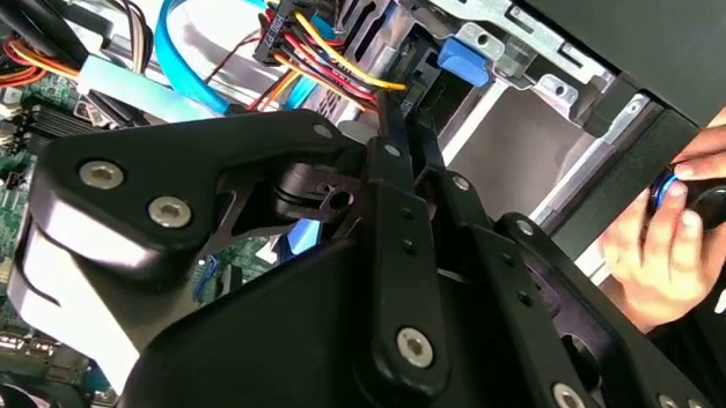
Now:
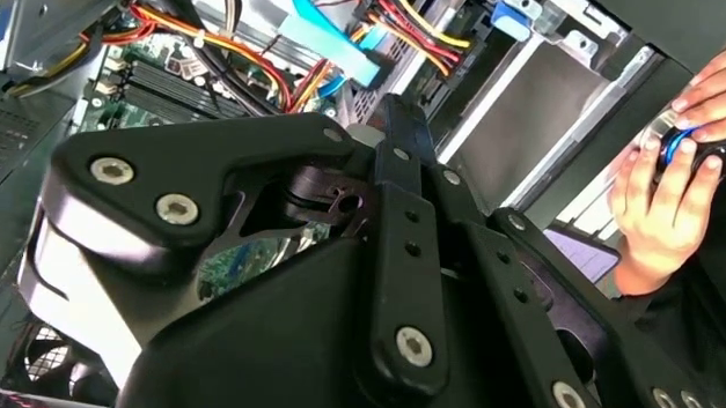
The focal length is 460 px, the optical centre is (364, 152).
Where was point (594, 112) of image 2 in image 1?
[578, 174]
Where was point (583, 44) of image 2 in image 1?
[559, 90]
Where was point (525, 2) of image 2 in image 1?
[482, 38]
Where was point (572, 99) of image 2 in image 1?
[549, 152]
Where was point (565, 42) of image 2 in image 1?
[537, 87]
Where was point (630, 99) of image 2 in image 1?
[621, 160]
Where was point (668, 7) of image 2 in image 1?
[667, 44]
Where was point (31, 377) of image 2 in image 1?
out of view
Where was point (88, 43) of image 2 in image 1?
out of view
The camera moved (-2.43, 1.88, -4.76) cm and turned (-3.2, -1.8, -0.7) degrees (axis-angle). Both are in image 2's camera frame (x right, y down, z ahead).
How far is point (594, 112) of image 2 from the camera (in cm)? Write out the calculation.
Match in image 1: (578, 174)
Lens distortion: small
Without the rotation = (578, 174) rotated by (3.2, 1.8, 0.7) degrees = (595, 151)
Parallax in y = 151 − 112 = 39 px
Pixels from centre = 151 − 152 = -1 px
Depth = (focal length × move down − pixels from centre × move ahead) / parallax = (460 × 1.88 − (-1) × (-4.76)) / 39 = (864.8 − 4.76) / 39 = 860.04 / 39 = 22.1 cm
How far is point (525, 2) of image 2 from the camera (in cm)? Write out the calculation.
Match in image 1: (482, 38)
Lens distortion: small
Without the rotation = (482, 38) rotated by (3.2, 1.8, 0.7) degrees = (501, 11)
Parallax in x = 501 − 525 = -24 px
Pixels from centre = 501 − 364 = 137 px
Depth = (focal length × move right − pixels from centre × move ahead) / parallax = (460 × (-2.43) − 137 × (-4.76)) / (-24) = (-1117.8 − (-652.12)) / (-24) = -465.68 / (-24) = 19.4 cm
